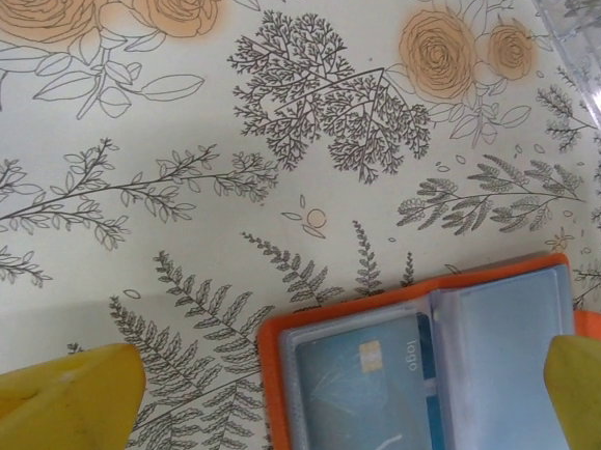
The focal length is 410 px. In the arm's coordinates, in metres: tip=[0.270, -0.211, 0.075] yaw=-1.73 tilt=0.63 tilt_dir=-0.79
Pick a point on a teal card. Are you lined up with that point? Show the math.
Teal card: at (358, 383)
Spot straight below the gripper: (281, 315)
Error right in the image ≈ 0.026 m
Error up in the image ≈ -0.026 m
Image right, in the arm's axes = (cos(yaw), sin(yaw)) = (cos(-1.73), sin(-1.73)) = (-0.159, -0.987)
Image up, in the arm's axes = (-sin(yaw), cos(yaw)) = (0.987, -0.159)
Move = error right * image right + error up * image up = 0.026 * (-0.159, -0.987) + (-0.026) * (0.987, -0.159) = (-0.030, -0.022) m
Target = tip + move = (0.270, -0.211) + (-0.030, -0.022) = (0.240, -0.233) m
Distance to move = sqrt((-0.030)^2 + (-0.022)^2) = 0.037 m
Lined up (within 0.02 m)? 0.037 >= 0.02, so no
